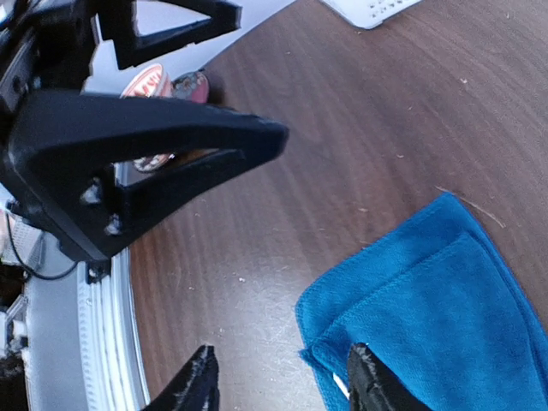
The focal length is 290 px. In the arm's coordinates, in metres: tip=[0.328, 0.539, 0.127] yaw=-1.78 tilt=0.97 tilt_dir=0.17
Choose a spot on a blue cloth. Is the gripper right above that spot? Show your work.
Blue cloth: pixel (431, 295)
Spot straight below the gripper: (358, 344)
Offset right in the picture ≈ 0.052 m
Offset up in the picture ≈ 0.024 m
Picture right, in the arm's axes = (cos(yaw), sin(yaw)) = (cos(-1.78), sin(-1.78)) = (-0.208, -0.978)
Picture up, in the arm's axes = (-sin(yaw), cos(yaw)) = (0.978, -0.208)
Move = offset right * picture right + offset up * picture up = 0.052 * (-0.208, -0.978) + 0.024 * (0.978, -0.208) = (0.013, -0.056) m
Target = tip + move = (0.328, 0.539) + (0.013, -0.056) = (0.341, 0.483) m
Distance to move = sqrt(0.013^2 + (-0.056)^2) = 0.057 m
Lined up (within 0.02 m)? 0.057 >= 0.02, so no
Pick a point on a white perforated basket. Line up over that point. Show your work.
White perforated basket: pixel (364, 13)
Spot straight below the gripper: (358, 344)
Offset right in the picture ≈ 0.066 m
Offset up in the picture ≈ 0.277 m
Picture right, in the arm's axes = (cos(yaw), sin(yaw)) = (cos(-1.78), sin(-1.78)) = (-0.208, -0.978)
Picture up, in the arm's axes = (-sin(yaw), cos(yaw)) = (0.978, -0.208)
Move = offset right * picture right + offset up * picture up = 0.066 * (-0.208, -0.978) + 0.277 * (0.978, -0.208) = (0.257, -0.122) m
Target = tip + move = (0.328, 0.539) + (0.257, -0.122) = (0.585, 0.417) m
Distance to move = sqrt(0.257^2 + (-0.122)^2) = 0.284 m
Already lined up (within 0.02 m)? 0.284 >= 0.02, so no
